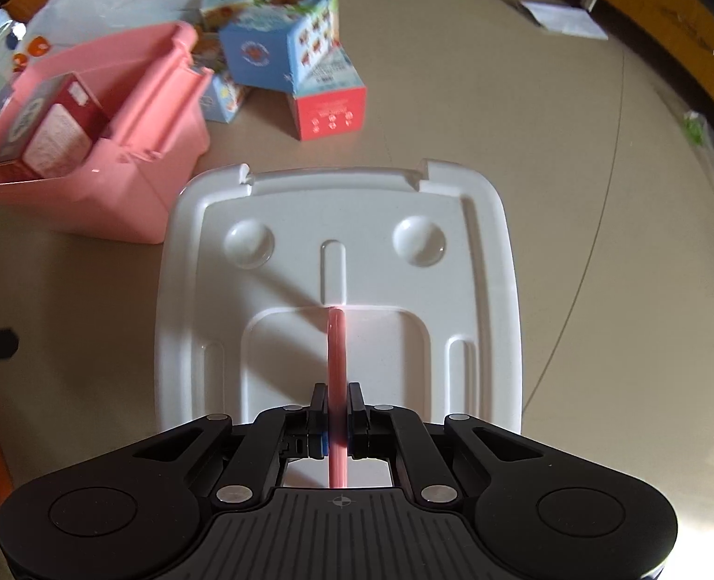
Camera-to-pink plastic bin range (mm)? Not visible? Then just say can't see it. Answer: 240
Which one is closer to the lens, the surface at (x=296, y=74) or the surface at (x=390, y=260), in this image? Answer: surface at (x=390, y=260)
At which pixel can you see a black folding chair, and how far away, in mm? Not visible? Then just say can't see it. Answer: can't see it
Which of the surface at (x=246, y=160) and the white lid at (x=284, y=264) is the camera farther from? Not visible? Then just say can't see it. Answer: surface at (x=246, y=160)
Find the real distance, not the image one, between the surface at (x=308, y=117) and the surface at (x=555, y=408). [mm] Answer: 388
